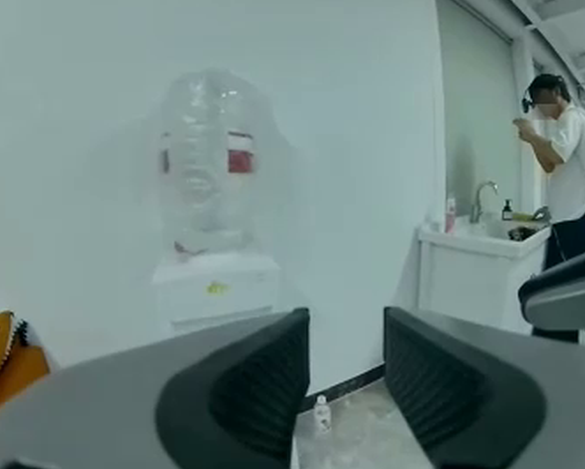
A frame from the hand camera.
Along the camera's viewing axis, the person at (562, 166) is 912 mm out.
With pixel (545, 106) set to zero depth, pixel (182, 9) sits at -264 mm.
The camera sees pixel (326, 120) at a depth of 978 mm.
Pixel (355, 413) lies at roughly 1141 mm from the camera.
